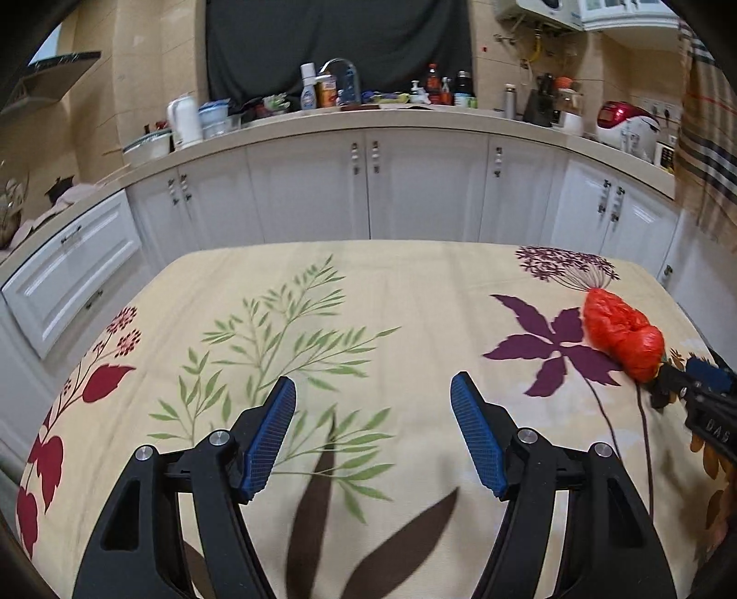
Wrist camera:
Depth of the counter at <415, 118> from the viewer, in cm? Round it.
78 cm
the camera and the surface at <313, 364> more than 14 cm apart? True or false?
True
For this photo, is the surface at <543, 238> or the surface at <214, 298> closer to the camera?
The surface at <214, 298>
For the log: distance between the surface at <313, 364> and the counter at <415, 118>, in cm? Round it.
91 cm
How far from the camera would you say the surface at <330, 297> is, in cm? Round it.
27 cm
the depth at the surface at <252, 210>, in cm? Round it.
101 cm
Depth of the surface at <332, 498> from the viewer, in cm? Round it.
13 cm
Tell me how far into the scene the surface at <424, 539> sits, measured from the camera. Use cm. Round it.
11 cm
